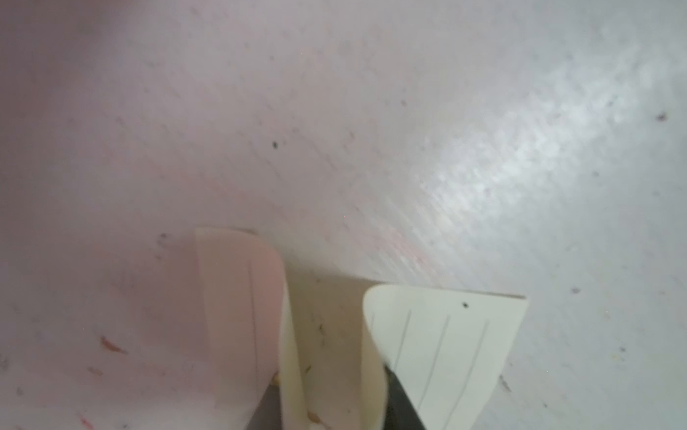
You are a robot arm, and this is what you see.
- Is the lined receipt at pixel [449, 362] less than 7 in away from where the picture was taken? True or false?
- True
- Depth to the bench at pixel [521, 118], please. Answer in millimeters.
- It's about 63 mm away.
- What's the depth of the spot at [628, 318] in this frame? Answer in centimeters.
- Approximately 8.6 cm.
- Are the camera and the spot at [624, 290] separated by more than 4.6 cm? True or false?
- True
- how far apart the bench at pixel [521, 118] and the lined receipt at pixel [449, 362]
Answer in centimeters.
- It's about 6.2 cm.
